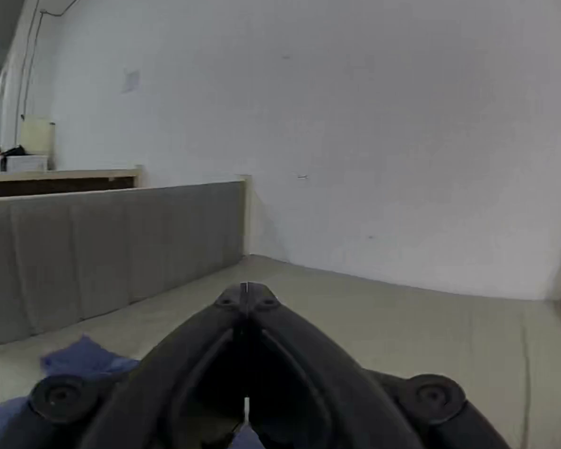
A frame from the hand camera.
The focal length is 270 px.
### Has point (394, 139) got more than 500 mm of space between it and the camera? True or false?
true

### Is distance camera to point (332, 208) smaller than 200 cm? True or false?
true

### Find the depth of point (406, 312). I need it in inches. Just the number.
32.4

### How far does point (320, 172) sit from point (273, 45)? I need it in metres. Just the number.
0.640

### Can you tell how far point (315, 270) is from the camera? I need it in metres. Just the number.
1.162

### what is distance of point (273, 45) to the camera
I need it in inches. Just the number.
41.7

